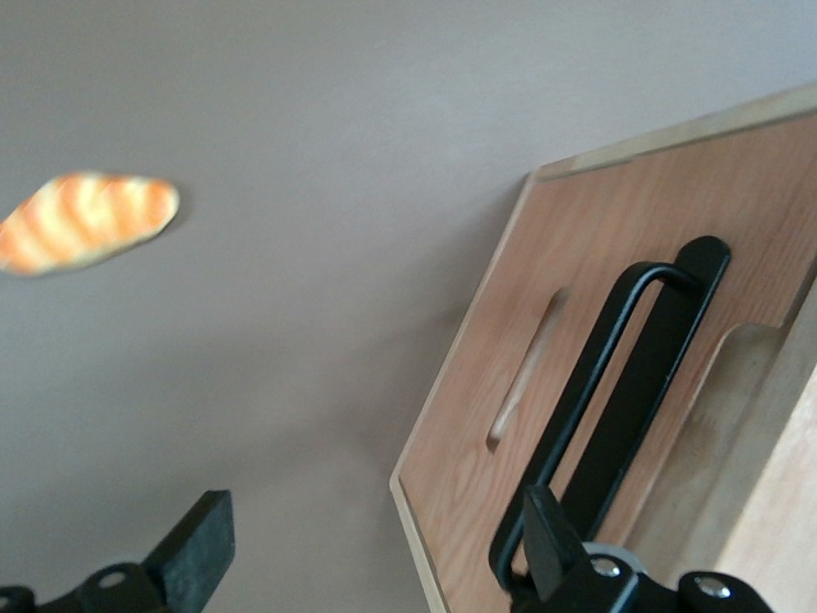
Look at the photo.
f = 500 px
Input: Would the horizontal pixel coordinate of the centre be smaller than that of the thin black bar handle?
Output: yes
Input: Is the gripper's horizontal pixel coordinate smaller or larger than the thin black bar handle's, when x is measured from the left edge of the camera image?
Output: smaller
